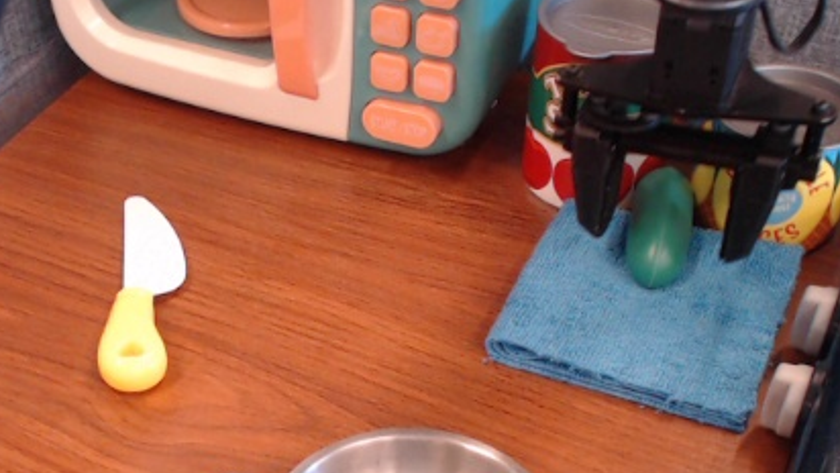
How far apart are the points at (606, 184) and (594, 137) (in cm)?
2.4
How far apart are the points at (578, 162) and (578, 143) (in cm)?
0.8
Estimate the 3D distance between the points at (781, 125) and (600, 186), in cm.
7.1
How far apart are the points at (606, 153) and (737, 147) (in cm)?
4.9
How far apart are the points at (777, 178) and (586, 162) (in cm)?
7.3
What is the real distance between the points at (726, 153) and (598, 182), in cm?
5.0
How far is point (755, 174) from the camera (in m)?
0.464
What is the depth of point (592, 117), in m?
0.485
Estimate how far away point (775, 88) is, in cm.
46.6
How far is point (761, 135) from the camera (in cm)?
47.6
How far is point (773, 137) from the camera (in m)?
0.462
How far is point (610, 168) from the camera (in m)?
0.498
